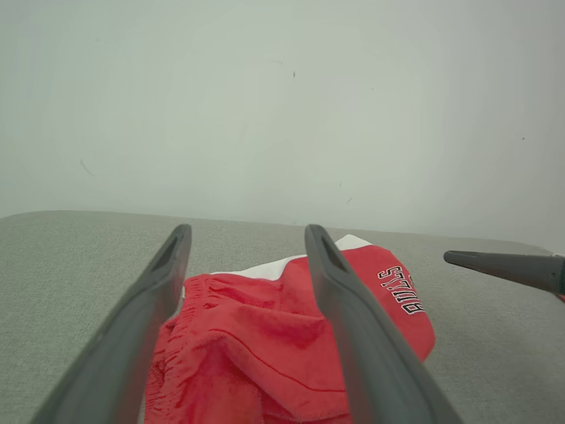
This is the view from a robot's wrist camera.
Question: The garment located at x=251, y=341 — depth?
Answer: Somewhere near 0.17 m.

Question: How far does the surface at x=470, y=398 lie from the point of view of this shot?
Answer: About 0.25 m from the camera.

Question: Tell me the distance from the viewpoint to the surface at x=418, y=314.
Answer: Close to 0.25 m.

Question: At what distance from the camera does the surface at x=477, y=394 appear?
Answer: Close to 0.25 m.

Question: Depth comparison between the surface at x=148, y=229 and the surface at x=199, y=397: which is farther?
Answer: That's the surface at x=148, y=229.

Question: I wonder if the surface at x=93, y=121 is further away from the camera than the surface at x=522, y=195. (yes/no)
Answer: no

